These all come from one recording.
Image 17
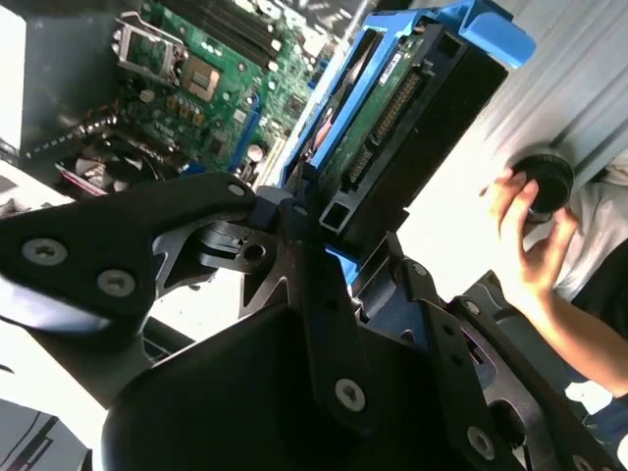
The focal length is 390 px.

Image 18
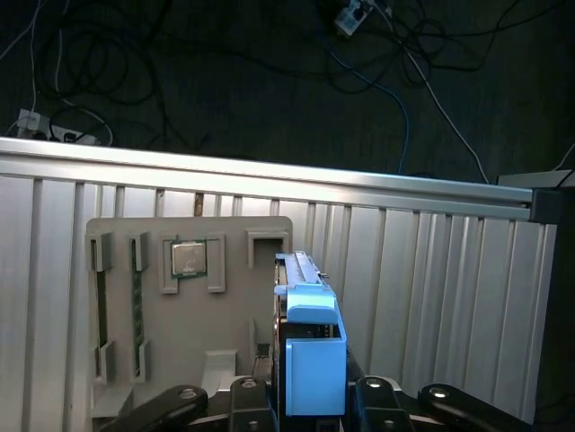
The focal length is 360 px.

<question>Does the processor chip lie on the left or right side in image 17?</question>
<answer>left</answer>
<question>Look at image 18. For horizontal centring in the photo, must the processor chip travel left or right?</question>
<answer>right</answer>
